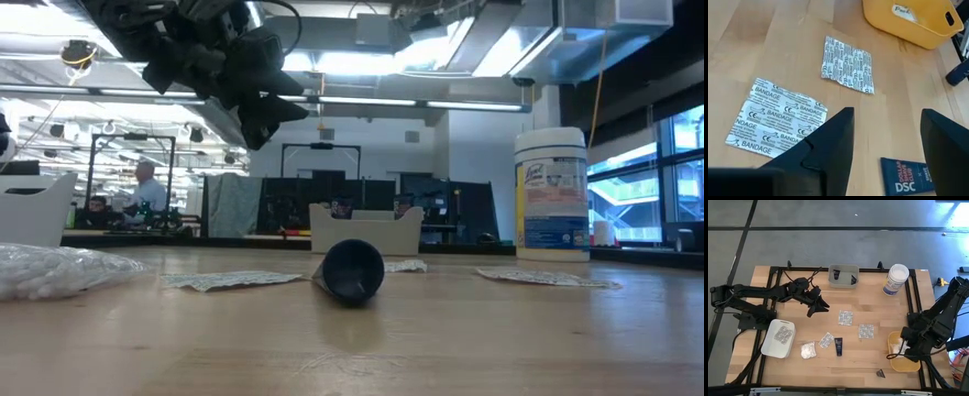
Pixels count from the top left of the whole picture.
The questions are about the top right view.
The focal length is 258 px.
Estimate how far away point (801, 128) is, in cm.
28.5
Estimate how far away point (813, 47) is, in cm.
37.7
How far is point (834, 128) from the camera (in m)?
0.083
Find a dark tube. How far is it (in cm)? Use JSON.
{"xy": [907, 176], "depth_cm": 30.4}
